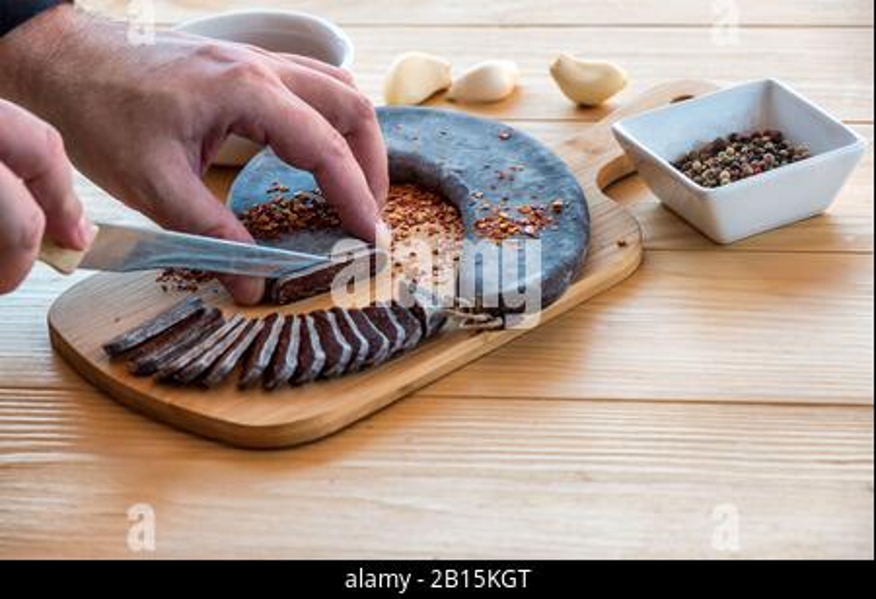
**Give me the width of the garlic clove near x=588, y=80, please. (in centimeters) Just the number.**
2.1

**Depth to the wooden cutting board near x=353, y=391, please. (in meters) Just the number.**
0.807

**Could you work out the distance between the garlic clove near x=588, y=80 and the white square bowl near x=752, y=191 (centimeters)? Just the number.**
14.6

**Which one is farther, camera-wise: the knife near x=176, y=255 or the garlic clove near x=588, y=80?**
garlic clove

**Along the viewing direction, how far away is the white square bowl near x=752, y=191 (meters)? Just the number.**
0.879

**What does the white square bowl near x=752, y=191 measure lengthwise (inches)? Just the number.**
4.0

